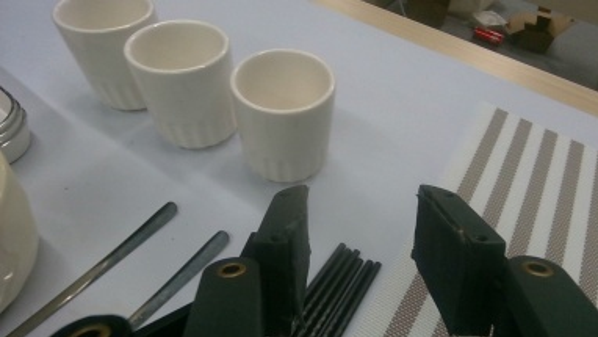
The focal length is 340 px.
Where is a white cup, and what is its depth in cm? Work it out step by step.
Position in the image: (179, 50)
Edge pixels: (178, 20), (181, 146)
Span in pixels = √((181 − 178)² + (146 − 20)²) = 126 px
Physical span ≈ 8.4 cm
Depth = focal length × physical span ÷ span in pixels = 340 × 8.4 ÷ 126 = 22.7 cm
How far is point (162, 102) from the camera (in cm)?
21.4
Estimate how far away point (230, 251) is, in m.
0.205
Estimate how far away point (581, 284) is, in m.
0.211
